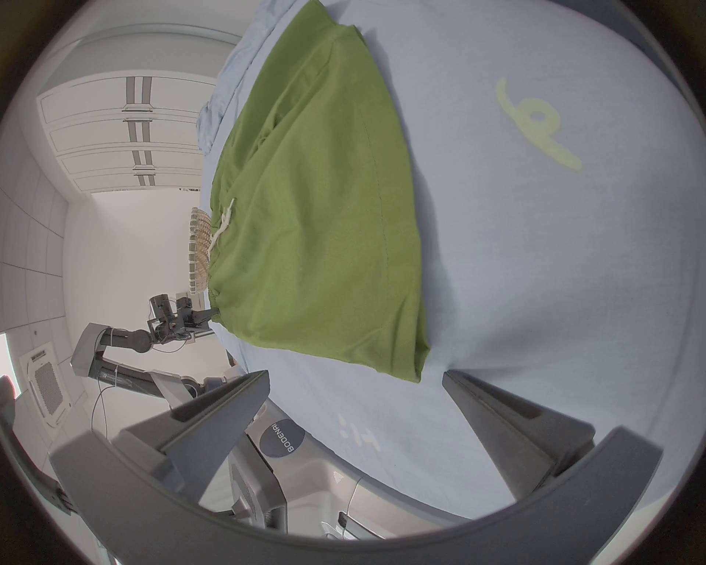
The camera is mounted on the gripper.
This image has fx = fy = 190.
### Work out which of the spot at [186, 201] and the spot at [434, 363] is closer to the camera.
the spot at [434, 363]

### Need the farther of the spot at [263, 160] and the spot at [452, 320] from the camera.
the spot at [263, 160]

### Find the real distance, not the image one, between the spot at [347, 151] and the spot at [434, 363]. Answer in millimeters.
138mm

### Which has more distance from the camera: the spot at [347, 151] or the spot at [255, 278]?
the spot at [255, 278]

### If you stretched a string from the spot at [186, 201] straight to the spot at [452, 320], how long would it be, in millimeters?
3112mm

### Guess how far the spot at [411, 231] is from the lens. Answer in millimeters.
89mm

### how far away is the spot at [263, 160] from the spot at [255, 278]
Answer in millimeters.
137mm

